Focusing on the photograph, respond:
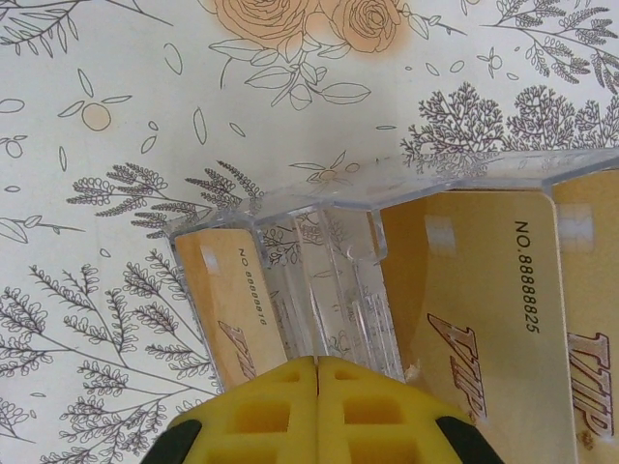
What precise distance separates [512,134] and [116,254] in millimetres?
179

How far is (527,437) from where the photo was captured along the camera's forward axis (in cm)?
9.0

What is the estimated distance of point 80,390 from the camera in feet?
0.478

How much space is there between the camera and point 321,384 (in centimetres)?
7.5

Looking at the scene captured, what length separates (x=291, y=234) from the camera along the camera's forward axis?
157 millimetres

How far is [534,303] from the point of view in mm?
77

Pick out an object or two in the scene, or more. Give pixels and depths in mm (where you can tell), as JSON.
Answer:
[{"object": "clear rack", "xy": [319, 205]}, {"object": "credit cards", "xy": [484, 319], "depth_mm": 89}]

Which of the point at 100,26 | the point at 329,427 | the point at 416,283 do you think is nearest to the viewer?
the point at 329,427

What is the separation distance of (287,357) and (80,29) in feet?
0.418

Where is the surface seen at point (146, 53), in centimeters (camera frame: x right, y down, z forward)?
(-5.8, -6.3, 13.1)

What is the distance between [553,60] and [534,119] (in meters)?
0.028

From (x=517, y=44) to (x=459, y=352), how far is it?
14.6 cm

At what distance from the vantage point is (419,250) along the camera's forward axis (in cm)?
10.0

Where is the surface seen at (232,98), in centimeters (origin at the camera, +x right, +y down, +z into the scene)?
(-3.0, -5.0, 14.2)

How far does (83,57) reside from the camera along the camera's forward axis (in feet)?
0.416

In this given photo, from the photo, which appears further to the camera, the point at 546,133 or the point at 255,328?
the point at 546,133

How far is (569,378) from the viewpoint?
0.253 feet

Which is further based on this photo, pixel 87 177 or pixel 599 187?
pixel 87 177
